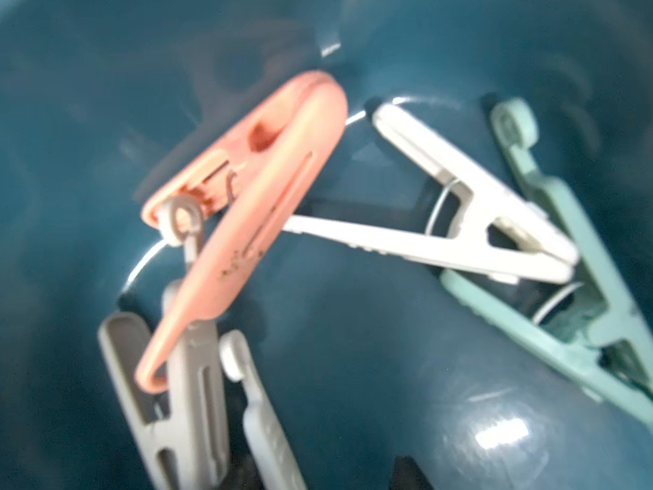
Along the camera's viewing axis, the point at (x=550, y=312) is 3 inches out.
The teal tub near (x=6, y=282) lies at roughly 3 inches from the camera.
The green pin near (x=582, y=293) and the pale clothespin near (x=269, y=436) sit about 3 inches from each other.
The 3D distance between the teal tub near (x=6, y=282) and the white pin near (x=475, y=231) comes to 4 inches.
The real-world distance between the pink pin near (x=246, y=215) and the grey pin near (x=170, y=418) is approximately 2 inches.
